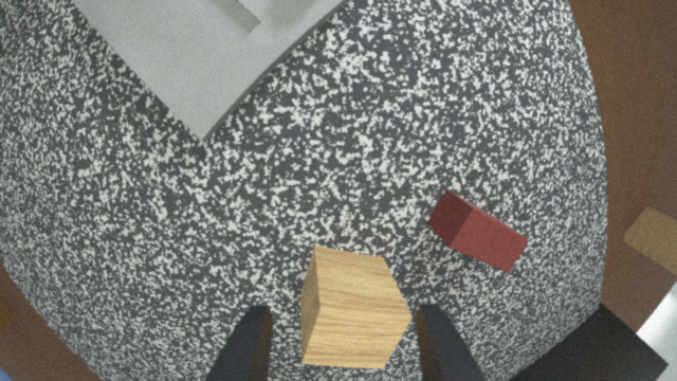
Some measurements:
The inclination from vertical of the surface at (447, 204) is 0 deg.
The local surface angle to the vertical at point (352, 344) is 90 deg.
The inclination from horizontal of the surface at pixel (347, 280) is 90 deg.
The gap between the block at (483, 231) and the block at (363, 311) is 4.5 cm.
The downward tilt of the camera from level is 71 deg.
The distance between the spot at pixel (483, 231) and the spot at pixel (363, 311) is 10.0 cm.
